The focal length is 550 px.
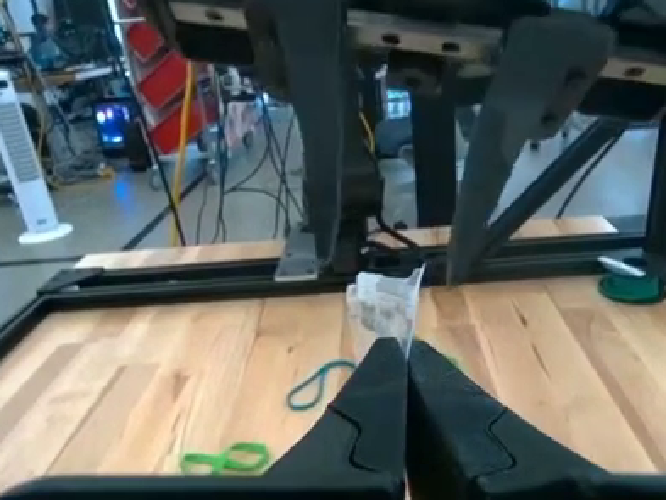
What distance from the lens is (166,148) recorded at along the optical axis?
3860mm

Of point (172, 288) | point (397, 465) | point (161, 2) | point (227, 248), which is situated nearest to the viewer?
point (397, 465)

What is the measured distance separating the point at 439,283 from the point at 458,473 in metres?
0.58

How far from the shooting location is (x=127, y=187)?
4.14 metres

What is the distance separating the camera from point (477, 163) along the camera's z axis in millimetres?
164

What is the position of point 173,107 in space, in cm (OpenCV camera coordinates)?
(-105.1, -93.9, 370.9)

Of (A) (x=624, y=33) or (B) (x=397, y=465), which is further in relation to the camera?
(A) (x=624, y=33)

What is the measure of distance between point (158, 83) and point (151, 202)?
77.1cm

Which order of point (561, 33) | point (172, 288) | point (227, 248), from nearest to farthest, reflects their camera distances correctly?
point (561, 33) → point (172, 288) → point (227, 248)

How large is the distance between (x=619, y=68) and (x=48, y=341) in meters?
0.61

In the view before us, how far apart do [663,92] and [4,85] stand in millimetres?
3498

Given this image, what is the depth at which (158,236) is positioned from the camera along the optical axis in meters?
3.13

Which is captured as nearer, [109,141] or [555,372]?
[555,372]

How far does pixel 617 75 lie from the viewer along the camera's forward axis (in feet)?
0.59

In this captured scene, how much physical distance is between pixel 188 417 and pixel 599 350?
364mm

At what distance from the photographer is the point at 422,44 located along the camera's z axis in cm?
18.5

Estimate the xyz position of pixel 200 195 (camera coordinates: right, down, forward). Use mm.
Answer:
(-870, -355, 3684)

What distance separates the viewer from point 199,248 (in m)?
0.80

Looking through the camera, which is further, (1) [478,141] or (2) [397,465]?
(1) [478,141]

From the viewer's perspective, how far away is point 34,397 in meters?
0.51

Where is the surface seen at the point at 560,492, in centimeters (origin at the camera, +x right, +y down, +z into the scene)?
(1.8, 1.9, 4.1)

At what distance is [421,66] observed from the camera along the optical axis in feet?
0.64

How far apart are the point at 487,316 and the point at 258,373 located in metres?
0.24
